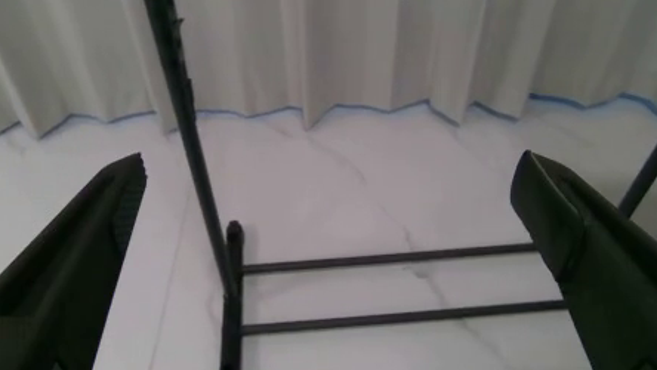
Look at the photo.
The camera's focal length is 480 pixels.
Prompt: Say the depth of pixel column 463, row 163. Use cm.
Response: About 130.1 cm.

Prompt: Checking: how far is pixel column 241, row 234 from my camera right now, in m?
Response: About 1.087 m.

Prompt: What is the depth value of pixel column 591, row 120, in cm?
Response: About 144.5 cm.

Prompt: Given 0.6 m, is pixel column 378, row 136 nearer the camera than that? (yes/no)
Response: No.

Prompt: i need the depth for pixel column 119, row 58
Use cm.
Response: About 128.7 cm.

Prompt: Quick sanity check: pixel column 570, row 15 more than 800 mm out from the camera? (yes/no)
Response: Yes.

